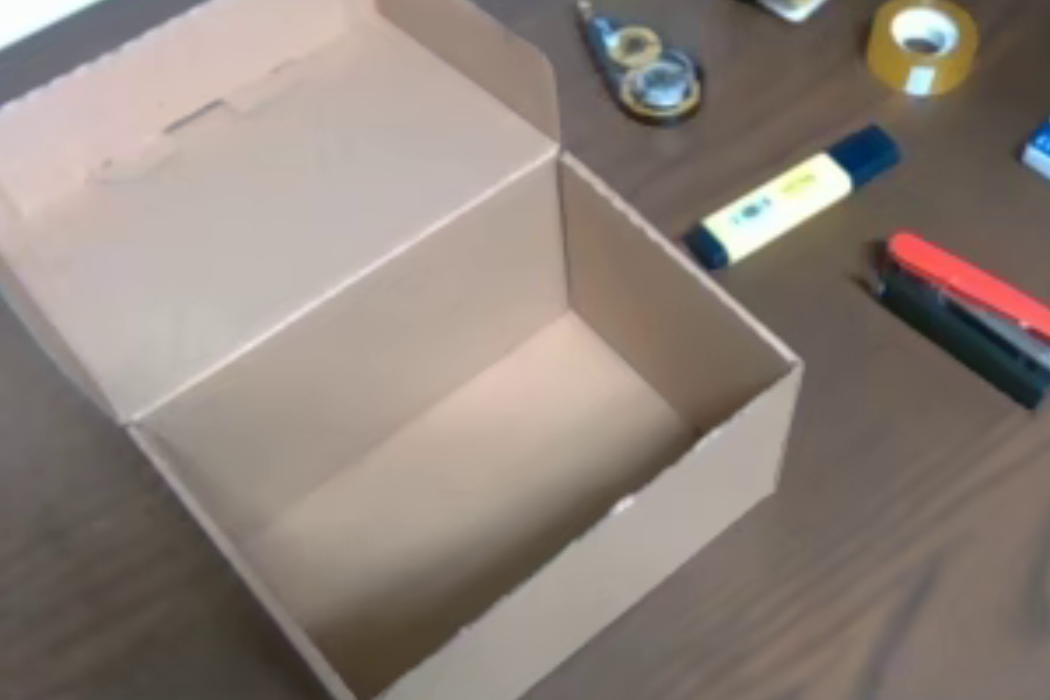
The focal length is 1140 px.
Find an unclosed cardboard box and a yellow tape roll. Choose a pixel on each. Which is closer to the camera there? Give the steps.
Unclosed cardboard box: pixel (446, 393), depth ≈ 50.3 cm
Yellow tape roll: pixel (918, 29), depth ≈ 59.5 cm
Compare the depths: 50.3 < 59.5
Closer: unclosed cardboard box
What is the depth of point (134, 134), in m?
0.46
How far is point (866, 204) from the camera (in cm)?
56.0
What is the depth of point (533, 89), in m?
0.44
